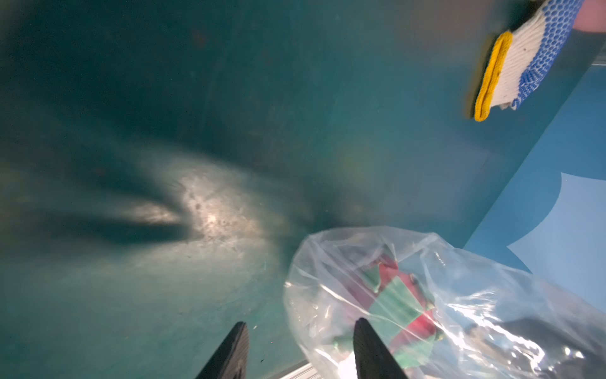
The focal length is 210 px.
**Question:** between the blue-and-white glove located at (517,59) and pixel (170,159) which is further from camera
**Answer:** blue-and-white glove located at (517,59)

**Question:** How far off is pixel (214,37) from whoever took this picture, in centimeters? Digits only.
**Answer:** 8

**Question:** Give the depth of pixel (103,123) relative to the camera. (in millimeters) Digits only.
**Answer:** 71

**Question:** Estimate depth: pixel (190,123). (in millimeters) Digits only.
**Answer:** 85

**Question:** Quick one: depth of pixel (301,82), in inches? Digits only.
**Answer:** 4

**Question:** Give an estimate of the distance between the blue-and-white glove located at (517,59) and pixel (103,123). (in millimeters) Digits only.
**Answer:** 314

